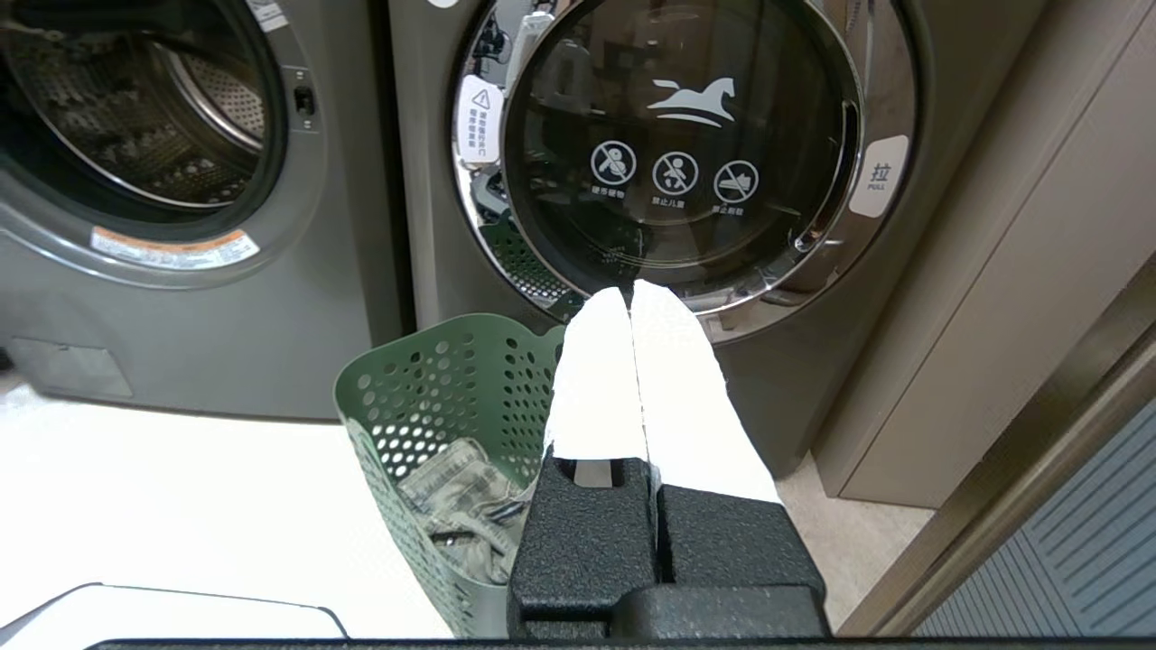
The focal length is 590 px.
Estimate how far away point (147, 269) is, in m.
0.87
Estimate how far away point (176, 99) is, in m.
1.20
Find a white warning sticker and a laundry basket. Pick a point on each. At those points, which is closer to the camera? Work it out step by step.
White warning sticker: pixel (480, 97), depth ~ 66.7 cm
Laundry basket: pixel (452, 385), depth ~ 90.3 cm
Comparison: 66.7 < 90.3
Closer to the camera: white warning sticker
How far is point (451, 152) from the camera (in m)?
0.72
